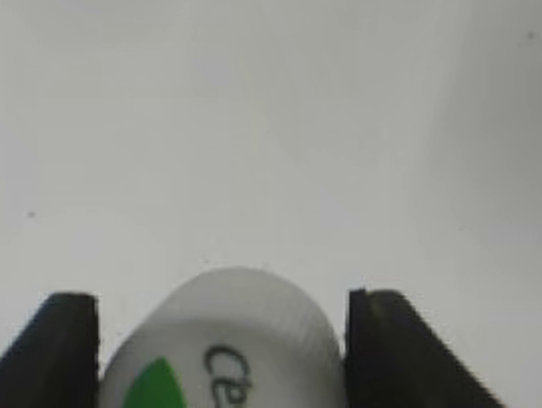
depth reading for point (249, 264) ... 176mm
range to point (233, 338) ... 109mm
further back: point (195, 151) or point (241, 364) ... point (195, 151)
point (127, 53) depth ... 168mm
